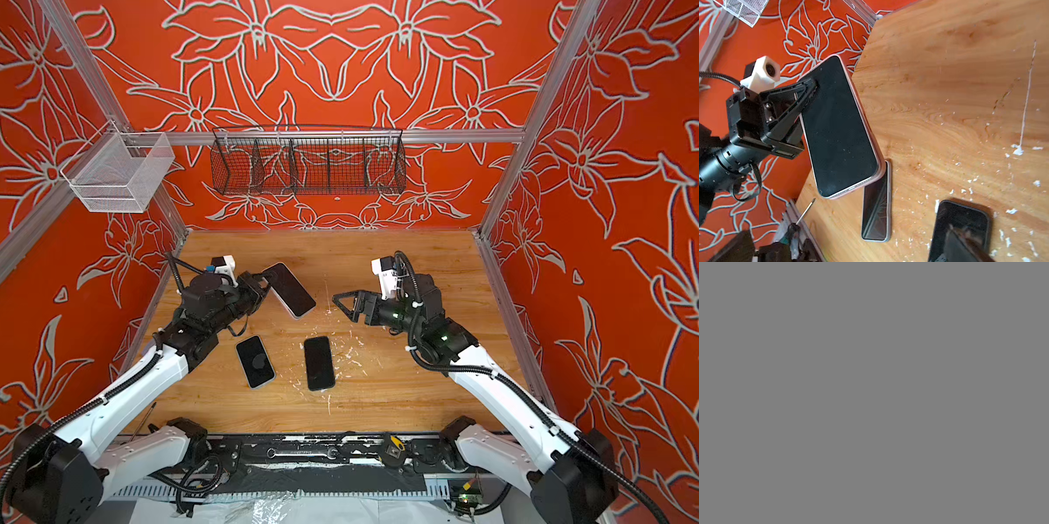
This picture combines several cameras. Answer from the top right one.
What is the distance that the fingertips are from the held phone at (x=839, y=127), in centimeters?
13.8 centimeters

